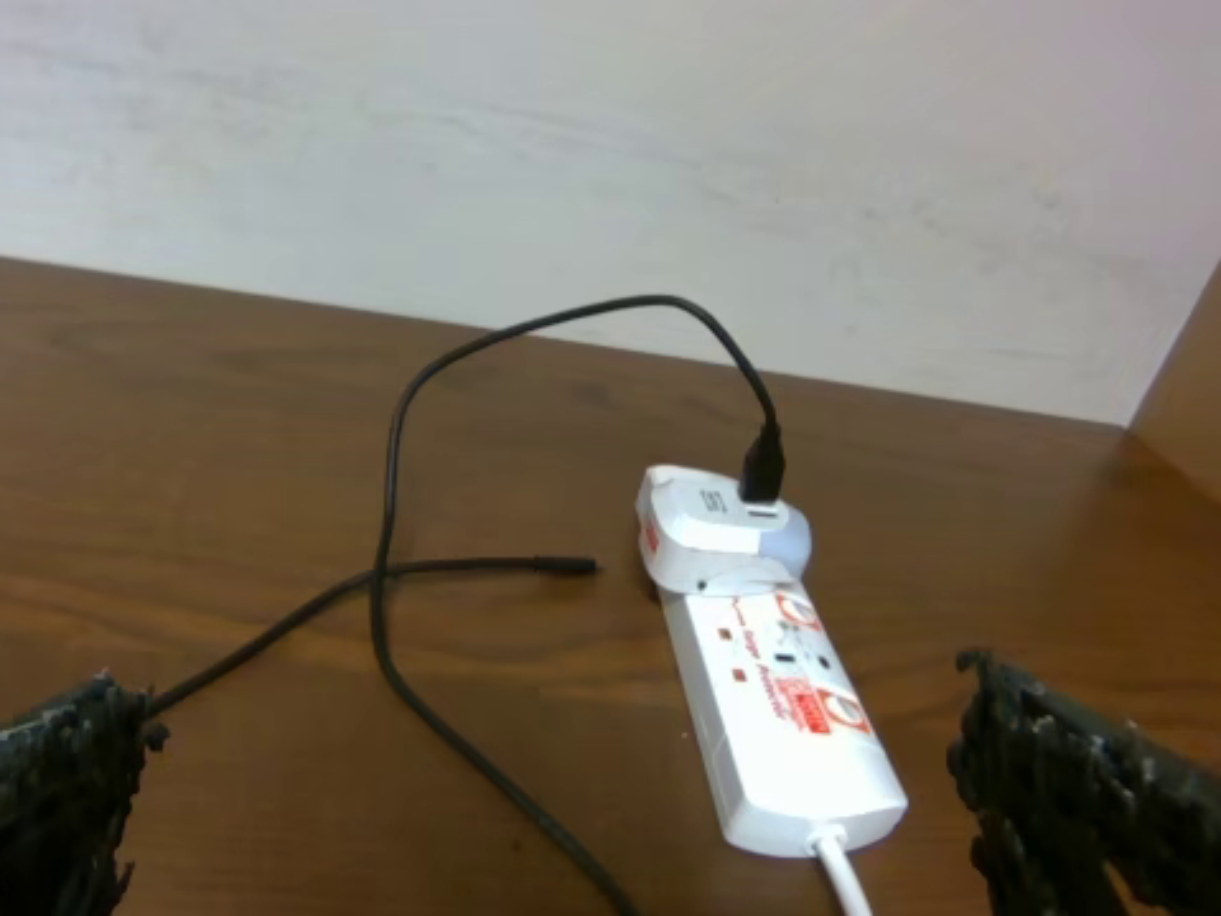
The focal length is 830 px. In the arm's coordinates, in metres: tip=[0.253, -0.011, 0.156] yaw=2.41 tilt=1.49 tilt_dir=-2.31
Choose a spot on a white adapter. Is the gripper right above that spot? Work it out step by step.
White adapter: at (802, 777)
Going straight down, the gripper lands: below the picture
Gap right in the picture ≈ 0.111 m
Gap up in the picture ≈ 0.123 m
Picture right, in the arm's axes = (cos(yaw), sin(yaw)) = (cos(2.41), sin(2.41)) = (-0.744, 0.668)
Picture up, in the arm's axes = (-sin(yaw), cos(yaw)) = (-0.668, -0.744)
Move = gap right × picture right + gap up × picture up = 0.111 × (-0.744, 0.668) + 0.123 × (-0.668, -0.744) = (-0.165, -0.017) m
New position = tip + move = (0.253, -0.011) + (-0.165, -0.017) = (0.088, -0.028) m
Distance to move = √((-0.165)² + (-0.017)²) = 0.166 m
Lined up (within 0.02 m)? 0.166 ≥ 0.02, so no
